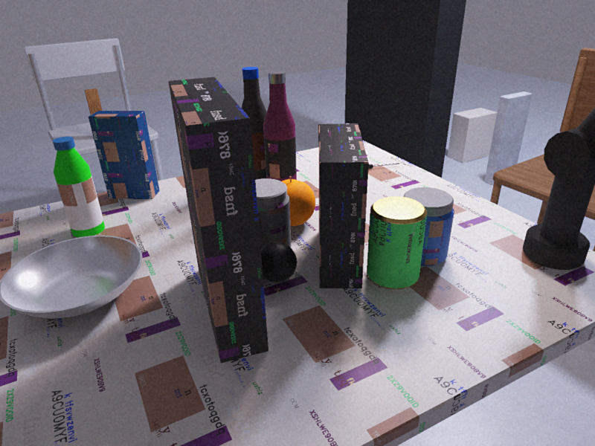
When the bowl @ <71, 276> and the box @ <125, 154> are compared by camera distance, the farther is the box.
The bottle @ <279, 131> sits deeper in the scene than the ball @ <278, 262>, by 21.3 cm.
Comparing pixel <258, 260> and pixel <265, 265>, the smaller distance from the camera belongs to pixel <258, 260>.
Relative to the camera, pixel <235, 366> sits at a depth of 51.2 cm.
From where the picture was taken, pixel <407, 256> is about 59.8 cm away.
